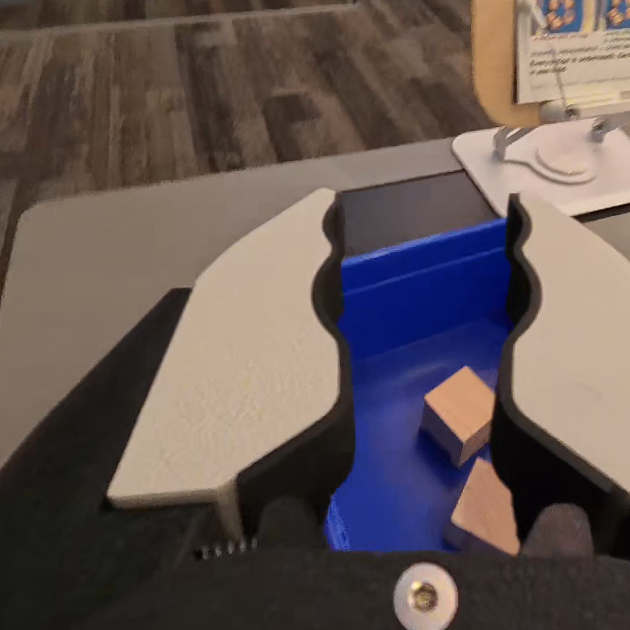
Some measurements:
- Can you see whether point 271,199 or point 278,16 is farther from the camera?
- point 278,16
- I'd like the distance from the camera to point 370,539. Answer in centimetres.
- 34.3 centimetres
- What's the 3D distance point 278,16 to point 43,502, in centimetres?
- 287.4 centimetres
